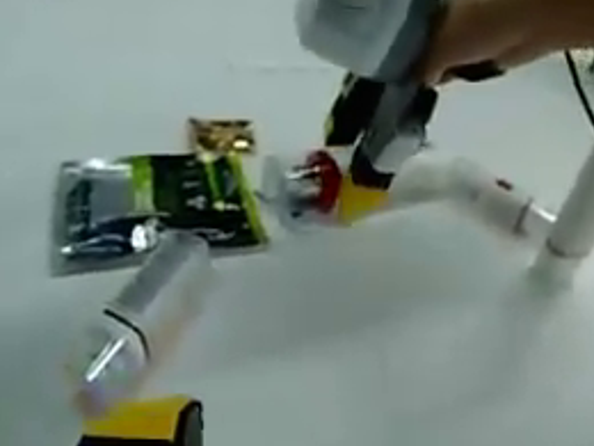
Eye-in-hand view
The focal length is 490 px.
nearer to lens (point (403, 291) / point (492, 378)) ... point (492, 378)
point (316, 261) depth (from camera) (inches) ... 13.5
point (492, 236) camera depth (inches) ... 15.5
